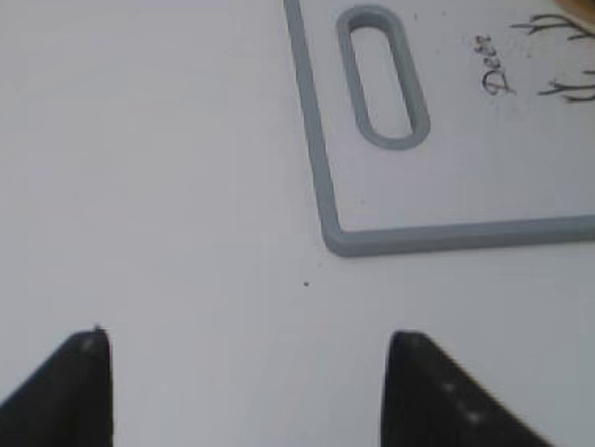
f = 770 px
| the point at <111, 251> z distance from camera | 15 inches |
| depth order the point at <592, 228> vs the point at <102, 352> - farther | the point at <592, 228> |
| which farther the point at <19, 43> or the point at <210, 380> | the point at <19, 43> |
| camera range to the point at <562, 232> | 16 inches |
